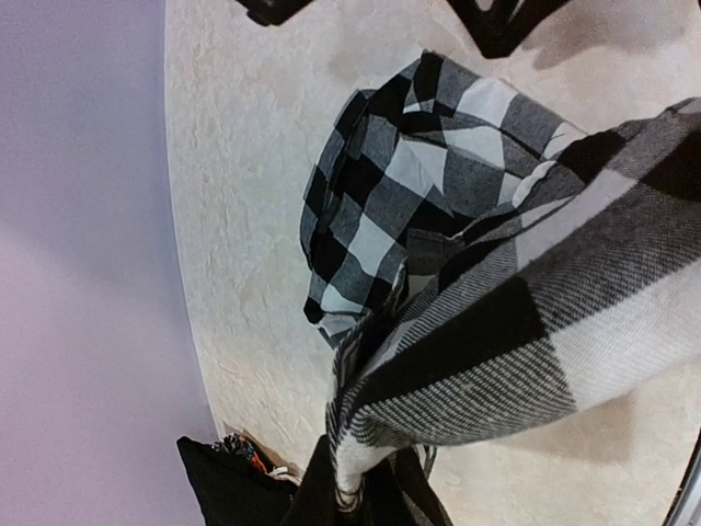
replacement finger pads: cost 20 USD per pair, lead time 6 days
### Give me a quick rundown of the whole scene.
A black, white and grey checked cloth is bunched up over a pale, textured surface, with part of it stretched close to the camera. There's a plain lavender-toned area on the left and a black item with some colourful bits near the bottom left. Dark parts of something also show along the top edge.

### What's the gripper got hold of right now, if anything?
A checked cloth

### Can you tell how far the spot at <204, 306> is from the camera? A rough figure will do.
57 cm

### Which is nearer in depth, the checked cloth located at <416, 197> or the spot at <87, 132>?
the checked cloth located at <416, 197>

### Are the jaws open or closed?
Closed on the fabric

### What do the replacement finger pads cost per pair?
20 USD

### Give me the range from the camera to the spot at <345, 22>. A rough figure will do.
29 cm

